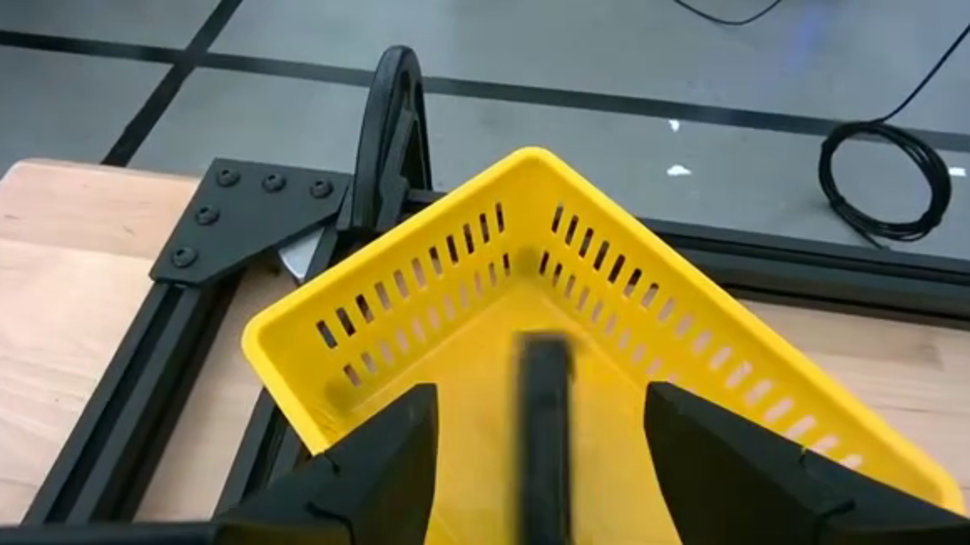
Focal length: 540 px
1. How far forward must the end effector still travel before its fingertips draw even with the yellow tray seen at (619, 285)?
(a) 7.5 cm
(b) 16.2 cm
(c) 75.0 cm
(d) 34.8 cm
a
